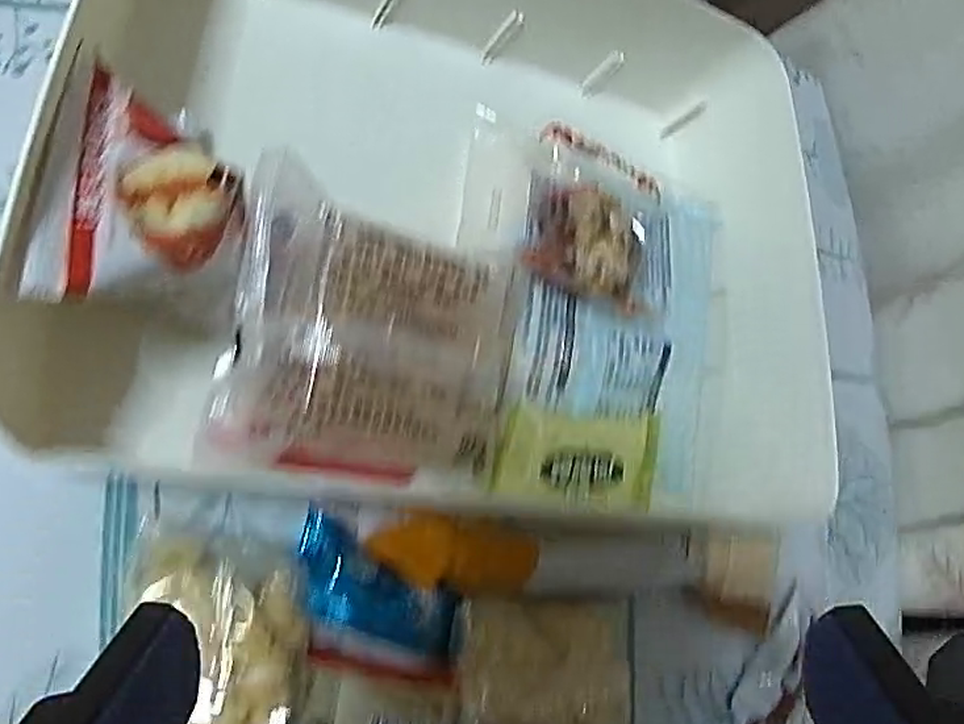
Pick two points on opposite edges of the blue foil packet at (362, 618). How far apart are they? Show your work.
Physical size ≈ 3.7 cm
Opposite edges: (337, 658), (391, 572)
Size in the image = √((391 - 337)² + (658 - 572)²) = 102 px
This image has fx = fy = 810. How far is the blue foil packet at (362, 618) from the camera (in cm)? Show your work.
Distance from the camera = focal length × physical size / size in the image = 810 × 3.7 / 102 = 29.4 cm
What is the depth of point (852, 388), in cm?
47.3
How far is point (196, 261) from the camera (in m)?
0.234
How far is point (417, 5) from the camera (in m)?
0.349
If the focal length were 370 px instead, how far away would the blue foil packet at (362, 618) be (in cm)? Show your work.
Distance from the camera = focal length × physical size / size in the image = 370 × 3.7 / 102 = 13.4 cm
